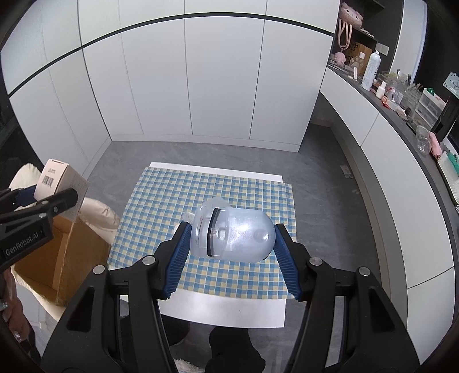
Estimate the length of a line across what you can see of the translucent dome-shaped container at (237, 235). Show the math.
Physical span ≈ 3.6 cm
Edges: (224, 261), (232, 207)
Span in the image = √((232 - 224)² + (261 - 207)²) = 55 px
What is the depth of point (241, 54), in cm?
86.9
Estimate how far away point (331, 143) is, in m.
1.583
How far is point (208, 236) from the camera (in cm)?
10.3
